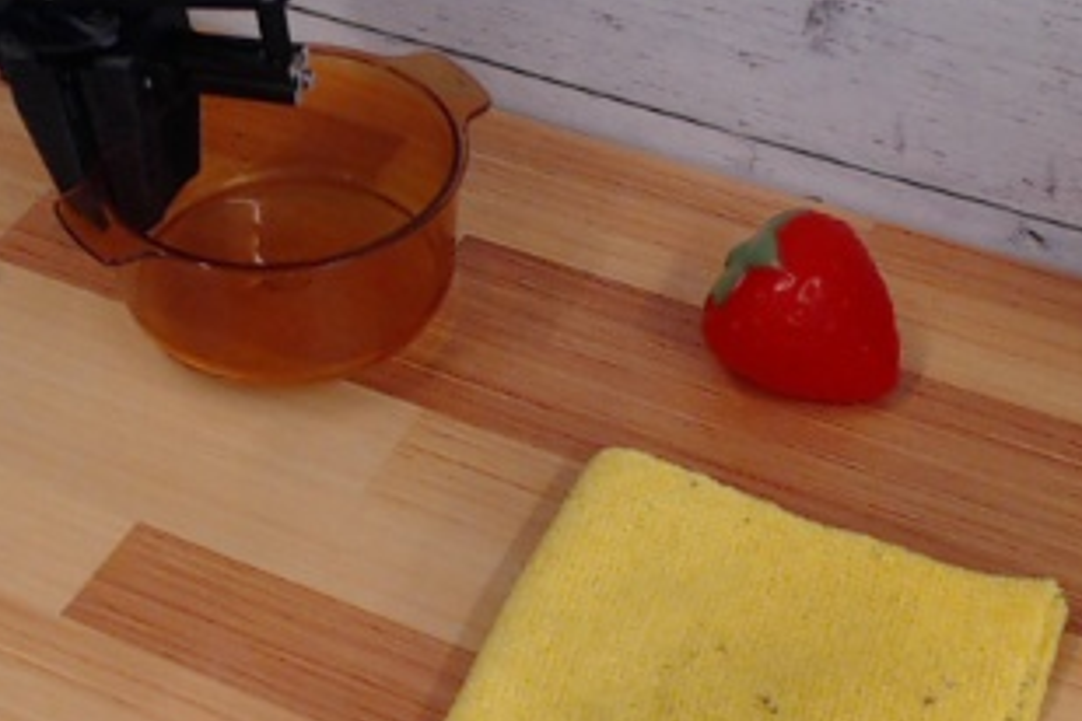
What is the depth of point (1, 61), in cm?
48.1
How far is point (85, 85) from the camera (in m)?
0.495
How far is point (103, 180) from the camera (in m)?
0.510
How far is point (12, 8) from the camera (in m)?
0.481
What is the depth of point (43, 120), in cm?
48.9
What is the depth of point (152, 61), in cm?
46.9
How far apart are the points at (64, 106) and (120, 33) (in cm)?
2.5
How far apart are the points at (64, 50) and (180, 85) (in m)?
0.029
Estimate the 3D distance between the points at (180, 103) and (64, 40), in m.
0.029
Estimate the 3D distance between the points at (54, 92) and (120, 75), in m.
0.021
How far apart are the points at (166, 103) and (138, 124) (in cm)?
0.8
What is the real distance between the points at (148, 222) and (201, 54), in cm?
4.8
